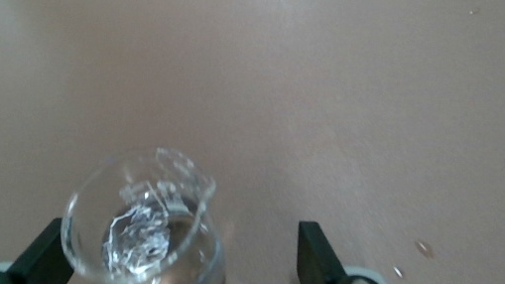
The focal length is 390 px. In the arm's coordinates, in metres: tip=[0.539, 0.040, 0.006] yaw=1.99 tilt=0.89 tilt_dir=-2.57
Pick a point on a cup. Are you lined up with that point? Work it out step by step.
Cup: at (138, 233)
Going straight down, the gripper lands at: (189, 228)
Gap right in the image ≈ -0.018 m
Gap up in the image ≈ -0.005 m
Image right, in the arm's axes = (cos(yaw), sin(yaw)) = (cos(1.99), sin(1.99)) = (-0.407, 0.913)
Image up, in the arm's axes = (-sin(yaw), cos(yaw)) = (-0.913, -0.407)
Move = gap right · image right + gap up · image up = -0.018 · (-0.407, 0.913) + (-0.005) · (-0.913, -0.407) = (0.012, -0.014) m
Target = tip + move = (0.539, 0.040) + (0.012, -0.014) = (0.551, 0.026) m
Distance to move = √(0.012² + (-0.014)²) = 0.018 m
Lined up (within 0.02 m)? 0.018 < 0.02, so yes
